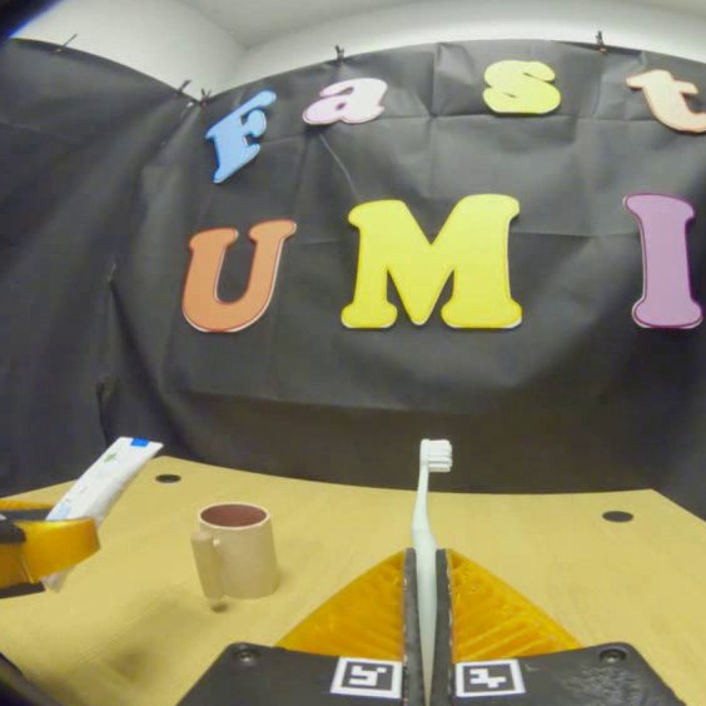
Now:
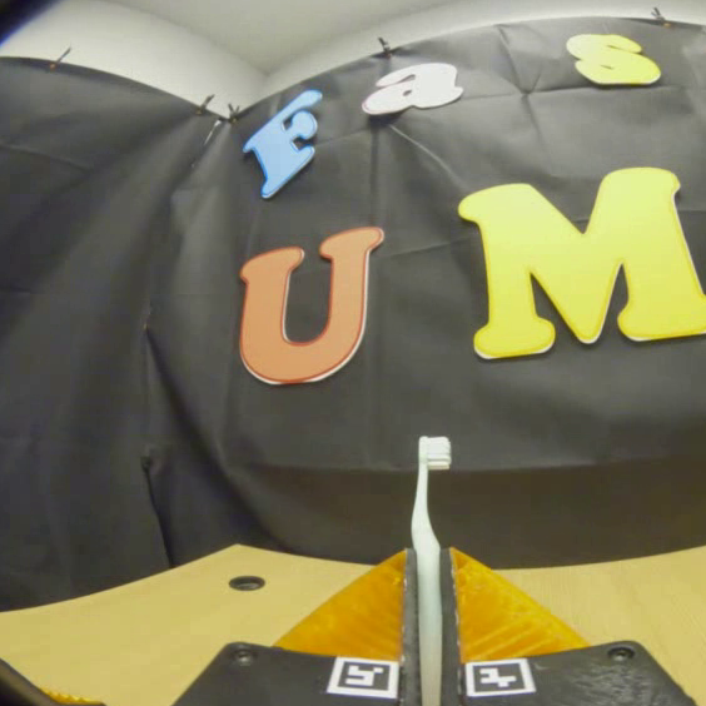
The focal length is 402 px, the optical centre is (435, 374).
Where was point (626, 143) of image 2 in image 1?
[495, 169]
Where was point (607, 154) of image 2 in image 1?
[475, 178]
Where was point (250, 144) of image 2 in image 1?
[212, 132]
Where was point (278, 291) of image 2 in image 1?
[215, 261]
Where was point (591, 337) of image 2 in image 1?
[421, 320]
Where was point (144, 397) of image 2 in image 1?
[105, 337]
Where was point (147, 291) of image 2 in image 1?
[115, 250]
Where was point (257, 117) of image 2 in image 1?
[222, 105]
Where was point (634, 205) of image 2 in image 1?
[475, 226]
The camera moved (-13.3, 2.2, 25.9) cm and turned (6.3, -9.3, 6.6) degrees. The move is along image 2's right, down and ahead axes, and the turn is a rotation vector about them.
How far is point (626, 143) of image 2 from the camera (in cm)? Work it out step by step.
Same point in image 1: (495, 169)
Lens distortion: too large to triangulate
Depth ~ 53.5 cm
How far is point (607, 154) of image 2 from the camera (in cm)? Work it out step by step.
Same point in image 1: (475, 178)
Lens distortion: too large to triangulate
Depth ~ 54.7 cm
